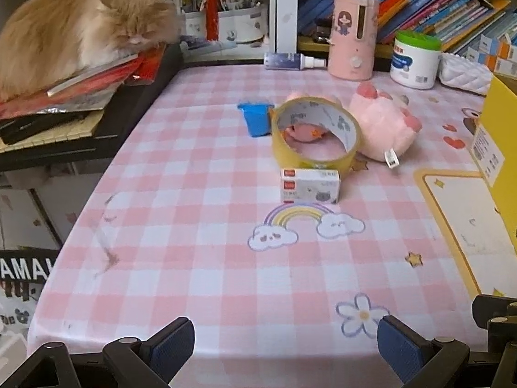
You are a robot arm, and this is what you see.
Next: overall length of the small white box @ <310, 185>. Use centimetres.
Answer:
5.5 centimetres.
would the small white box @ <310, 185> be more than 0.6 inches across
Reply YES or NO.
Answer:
YES.
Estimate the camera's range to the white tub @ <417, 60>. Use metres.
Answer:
0.539 metres.
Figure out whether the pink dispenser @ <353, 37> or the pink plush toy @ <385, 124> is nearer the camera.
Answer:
The pink plush toy.
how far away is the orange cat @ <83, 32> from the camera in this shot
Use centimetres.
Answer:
42.9 centimetres.
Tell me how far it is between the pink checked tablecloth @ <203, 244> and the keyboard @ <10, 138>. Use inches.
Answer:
16.4 inches.
